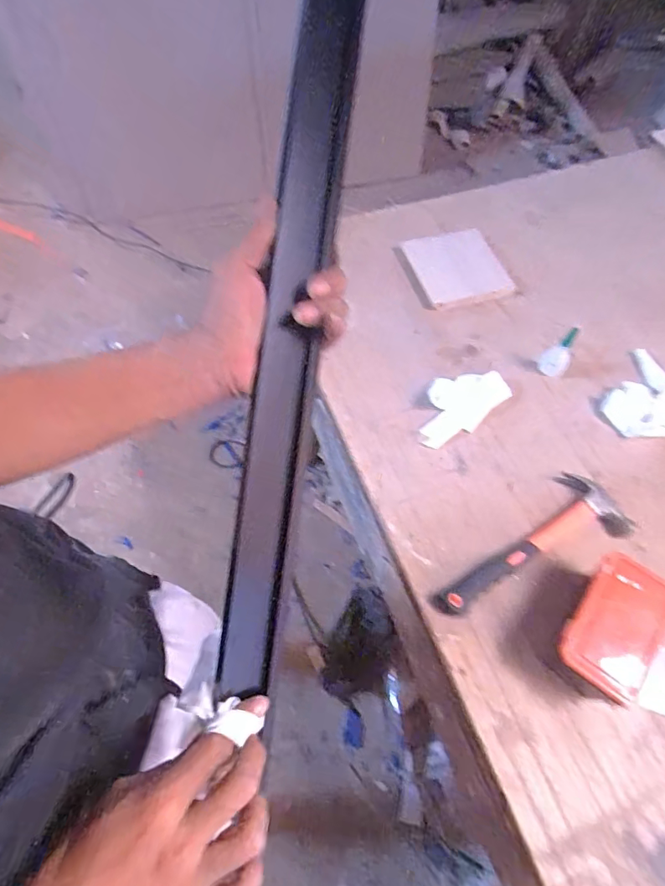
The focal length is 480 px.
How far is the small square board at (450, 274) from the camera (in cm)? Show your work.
Edges: (399, 244), (515, 290)
Real span across the line of sight ≈ 21.5 cm
Apparent span = √((515 − 399)² + (290 − 244)²) = 125 px
Depth = focal length × real span ÷ apparent span = 480 × 21.5 ÷ 125 = 82.6 cm
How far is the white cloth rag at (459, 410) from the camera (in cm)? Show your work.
Edges: (419, 442), (497, 371)
Real span across the line of sight ≈ 15.3 cm
Apparent span = √((497 − 419)² + (442 − 371)²) = 105 px
Depth = focal length × real span ÷ apparent span = 480 × 15.3 ÷ 105 = 69.9 cm
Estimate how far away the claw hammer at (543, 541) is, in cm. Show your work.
Edges: (431, 604), (624, 513)
Real span across the line of sight ≈ 26.0 cm
Apparent span = √((624 − 431)² + (604 − 513)²) = 213 px
Depth = focal length × real span ÷ apparent span = 480 × 26.0 ÷ 213 = 58.6 cm
